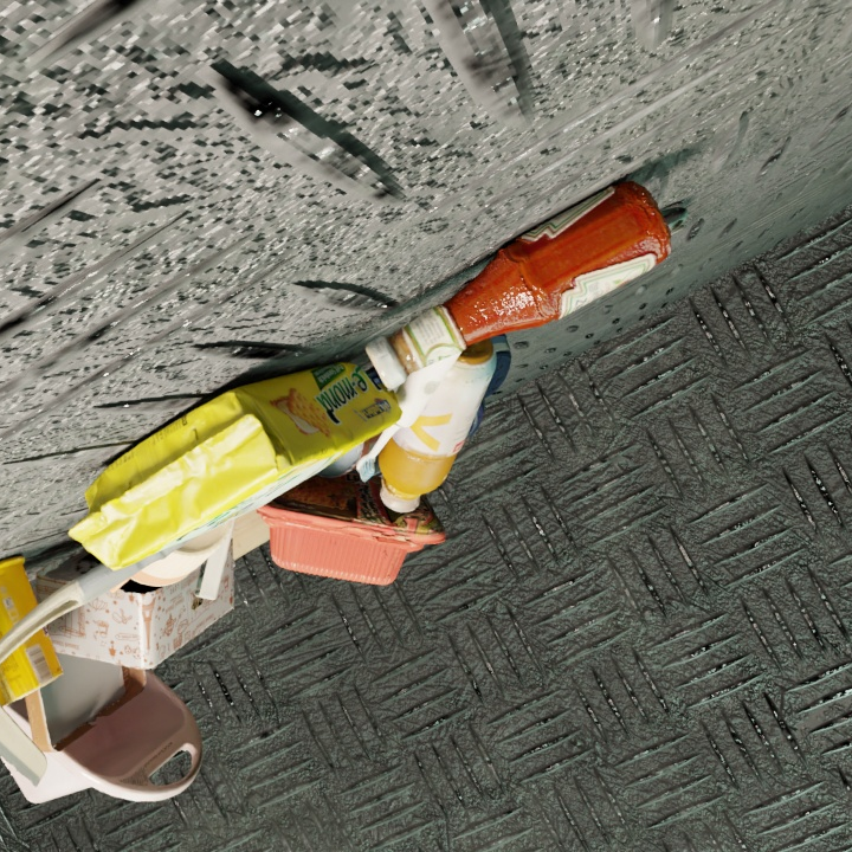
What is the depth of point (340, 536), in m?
0.997
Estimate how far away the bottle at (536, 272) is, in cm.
70.8
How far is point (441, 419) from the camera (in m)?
0.887
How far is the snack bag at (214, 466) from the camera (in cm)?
76.9
